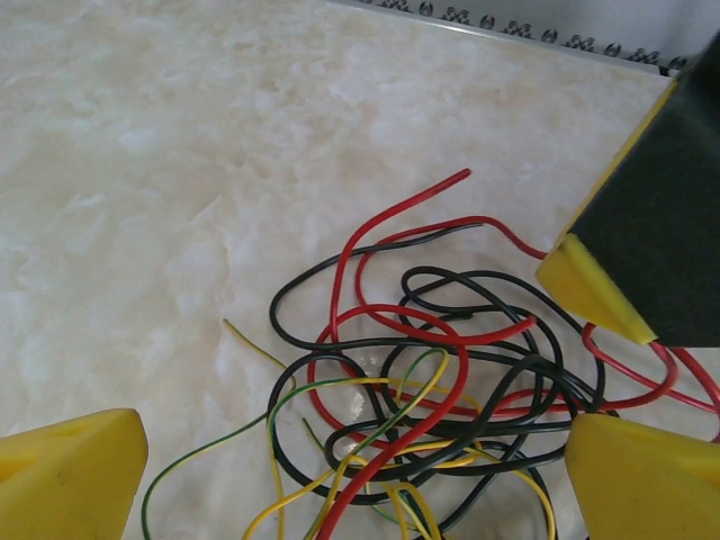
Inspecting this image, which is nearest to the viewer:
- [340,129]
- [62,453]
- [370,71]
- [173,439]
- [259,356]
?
[62,453]

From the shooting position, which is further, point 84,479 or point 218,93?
point 218,93

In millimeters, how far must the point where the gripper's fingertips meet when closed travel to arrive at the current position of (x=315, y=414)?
94

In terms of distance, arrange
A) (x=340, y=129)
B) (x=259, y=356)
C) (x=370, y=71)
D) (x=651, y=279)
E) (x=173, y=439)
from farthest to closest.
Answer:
1. (x=370, y=71)
2. (x=340, y=129)
3. (x=259, y=356)
4. (x=173, y=439)
5. (x=651, y=279)

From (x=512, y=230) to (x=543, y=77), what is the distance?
0.151 m

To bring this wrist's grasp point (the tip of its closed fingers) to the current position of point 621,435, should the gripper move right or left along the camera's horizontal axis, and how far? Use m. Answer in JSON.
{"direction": "right", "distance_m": 0.047}

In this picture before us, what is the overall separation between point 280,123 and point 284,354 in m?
0.151

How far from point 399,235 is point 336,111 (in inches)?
4.07

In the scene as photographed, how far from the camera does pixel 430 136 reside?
0.909 ft

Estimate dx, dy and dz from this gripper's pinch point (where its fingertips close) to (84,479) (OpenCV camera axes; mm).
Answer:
(-47, 1, -19)

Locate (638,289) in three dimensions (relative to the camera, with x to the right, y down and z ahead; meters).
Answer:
(0.066, 0.004, 0.102)

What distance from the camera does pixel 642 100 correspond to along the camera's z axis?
12.40 inches

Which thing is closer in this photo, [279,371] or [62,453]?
[62,453]

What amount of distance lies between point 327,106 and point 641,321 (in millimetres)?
232

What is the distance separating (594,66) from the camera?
1.090 ft

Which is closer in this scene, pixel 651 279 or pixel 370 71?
pixel 651 279

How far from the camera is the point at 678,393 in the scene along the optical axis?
0.197 m

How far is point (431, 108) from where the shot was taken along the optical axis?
291 mm

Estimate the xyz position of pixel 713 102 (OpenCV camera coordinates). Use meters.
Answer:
(0.067, -0.031, 0.081)

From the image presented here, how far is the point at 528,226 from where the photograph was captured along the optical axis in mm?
245

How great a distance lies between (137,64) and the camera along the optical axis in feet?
0.957

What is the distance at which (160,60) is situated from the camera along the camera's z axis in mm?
296

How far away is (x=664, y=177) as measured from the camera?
3.49 inches

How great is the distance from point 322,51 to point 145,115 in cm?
13.1

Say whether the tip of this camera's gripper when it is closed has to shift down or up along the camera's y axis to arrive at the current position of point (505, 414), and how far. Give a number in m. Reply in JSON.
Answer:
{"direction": "down", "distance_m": 0.025}

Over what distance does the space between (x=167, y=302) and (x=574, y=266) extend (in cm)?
17.1

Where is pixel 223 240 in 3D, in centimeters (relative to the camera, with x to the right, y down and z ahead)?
(-6.6, -1.7, 22.5)
